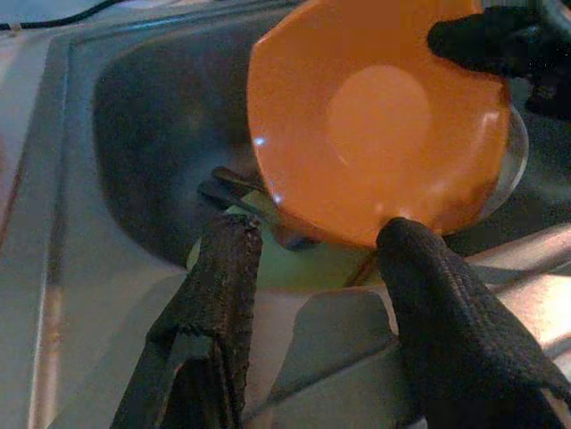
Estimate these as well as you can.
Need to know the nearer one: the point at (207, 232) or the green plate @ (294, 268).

point at (207, 232)

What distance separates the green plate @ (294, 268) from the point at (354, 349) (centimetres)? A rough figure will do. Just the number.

24

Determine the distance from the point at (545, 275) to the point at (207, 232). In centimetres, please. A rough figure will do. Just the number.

10

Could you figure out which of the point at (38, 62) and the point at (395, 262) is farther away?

point at (38, 62)

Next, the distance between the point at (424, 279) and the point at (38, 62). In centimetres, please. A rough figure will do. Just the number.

37

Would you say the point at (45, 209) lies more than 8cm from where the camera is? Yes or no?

Yes.

